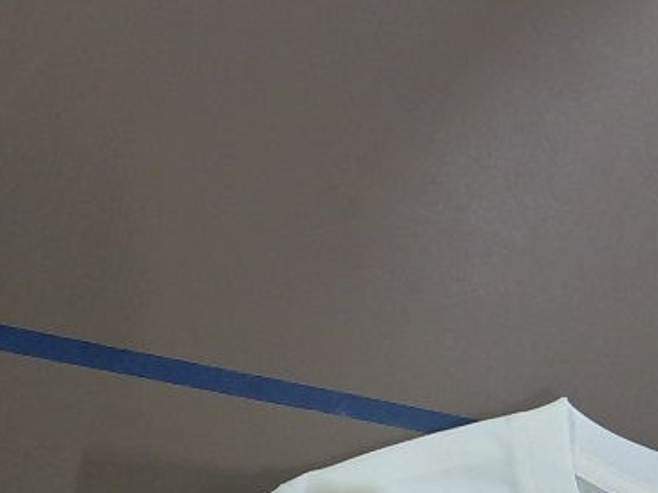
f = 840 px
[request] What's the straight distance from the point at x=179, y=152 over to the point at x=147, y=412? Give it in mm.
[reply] 113 mm
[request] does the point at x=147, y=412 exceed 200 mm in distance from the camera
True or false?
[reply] true
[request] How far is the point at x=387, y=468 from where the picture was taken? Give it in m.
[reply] 0.340 m
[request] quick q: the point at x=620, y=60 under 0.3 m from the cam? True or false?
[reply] false
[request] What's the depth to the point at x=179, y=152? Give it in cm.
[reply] 36.5 cm
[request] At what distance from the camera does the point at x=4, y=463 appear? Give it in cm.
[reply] 30.8 cm
